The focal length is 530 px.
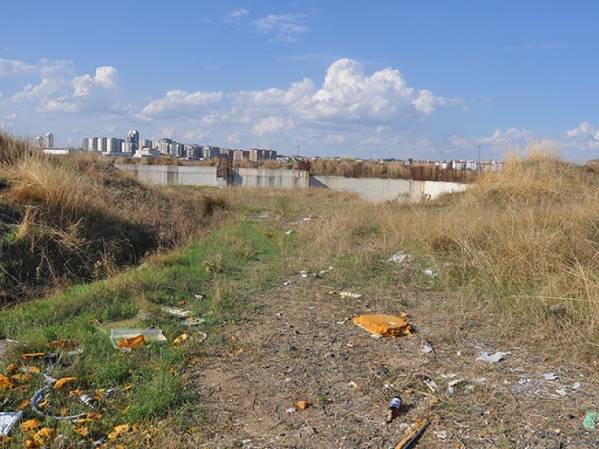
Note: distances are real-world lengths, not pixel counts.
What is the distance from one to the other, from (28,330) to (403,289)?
3.82 meters

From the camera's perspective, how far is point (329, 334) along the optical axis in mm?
4575

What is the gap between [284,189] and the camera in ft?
83.4

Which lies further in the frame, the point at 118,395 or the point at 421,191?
the point at 421,191

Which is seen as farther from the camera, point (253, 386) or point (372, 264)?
point (372, 264)

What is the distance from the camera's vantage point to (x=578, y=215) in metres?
6.85

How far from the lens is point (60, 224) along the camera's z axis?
770 centimetres

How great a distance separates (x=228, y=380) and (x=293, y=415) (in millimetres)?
664

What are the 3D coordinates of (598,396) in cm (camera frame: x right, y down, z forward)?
(181, 104, 312)

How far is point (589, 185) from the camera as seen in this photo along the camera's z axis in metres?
10.7

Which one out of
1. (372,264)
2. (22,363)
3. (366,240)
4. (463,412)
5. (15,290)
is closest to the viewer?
(463,412)

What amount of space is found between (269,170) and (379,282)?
23.6 metres

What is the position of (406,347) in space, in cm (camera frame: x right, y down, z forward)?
(85, 98, 417)

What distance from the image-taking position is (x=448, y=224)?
25.2 ft

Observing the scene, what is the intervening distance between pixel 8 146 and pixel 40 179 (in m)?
3.21

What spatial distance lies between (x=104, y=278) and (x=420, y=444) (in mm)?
5167

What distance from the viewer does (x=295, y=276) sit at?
272 inches

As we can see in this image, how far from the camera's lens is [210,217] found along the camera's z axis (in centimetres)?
1376

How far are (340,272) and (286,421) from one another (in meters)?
3.95

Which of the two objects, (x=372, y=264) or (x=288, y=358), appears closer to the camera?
(x=288, y=358)

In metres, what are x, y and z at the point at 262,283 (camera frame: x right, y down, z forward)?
(-0.44, 0.72, 6.41)

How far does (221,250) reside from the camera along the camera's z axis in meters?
8.38

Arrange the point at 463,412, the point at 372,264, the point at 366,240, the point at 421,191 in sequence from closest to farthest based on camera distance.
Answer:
the point at 463,412 < the point at 372,264 < the point at 366,240 < the point at 421,191
